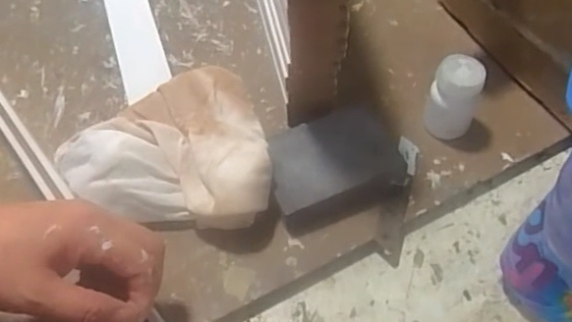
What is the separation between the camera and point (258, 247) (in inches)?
15.56

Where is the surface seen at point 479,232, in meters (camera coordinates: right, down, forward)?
(0.145, 0.053, 0.411)

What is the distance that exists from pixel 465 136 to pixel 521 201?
0.221 ft

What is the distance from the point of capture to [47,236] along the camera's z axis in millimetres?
277

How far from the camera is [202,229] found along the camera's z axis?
406mm

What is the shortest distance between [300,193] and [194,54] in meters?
0.203

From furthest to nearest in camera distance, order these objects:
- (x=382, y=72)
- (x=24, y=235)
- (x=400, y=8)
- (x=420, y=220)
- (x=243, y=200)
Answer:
(x=400, y=8) > (x=382, y=72) > (x=420, y=220) > (x=243, y=200) > (x=24, y=235)

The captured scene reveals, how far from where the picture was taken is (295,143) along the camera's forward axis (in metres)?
0.420

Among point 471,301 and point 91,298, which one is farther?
point 471,301

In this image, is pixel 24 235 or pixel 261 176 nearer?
pixel 24 235

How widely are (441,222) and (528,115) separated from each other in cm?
12.8

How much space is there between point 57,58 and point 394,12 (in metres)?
0.330

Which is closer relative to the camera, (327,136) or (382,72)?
(327,136)

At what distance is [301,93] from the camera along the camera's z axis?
428 mm

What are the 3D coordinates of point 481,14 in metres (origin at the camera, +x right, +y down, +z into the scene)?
(0.173, -0.130, 0.485)

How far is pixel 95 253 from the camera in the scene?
288mm

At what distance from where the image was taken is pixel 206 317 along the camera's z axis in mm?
368

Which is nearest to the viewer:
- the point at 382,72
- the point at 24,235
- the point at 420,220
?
the point at 24,235

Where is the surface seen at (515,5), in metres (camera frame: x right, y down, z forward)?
(0.183, -0.125, 0.438)

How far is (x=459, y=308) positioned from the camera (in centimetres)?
37.9

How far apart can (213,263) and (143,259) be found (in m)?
0.097

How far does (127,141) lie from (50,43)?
8.39 inches

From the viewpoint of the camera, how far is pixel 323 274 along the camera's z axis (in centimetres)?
39.0
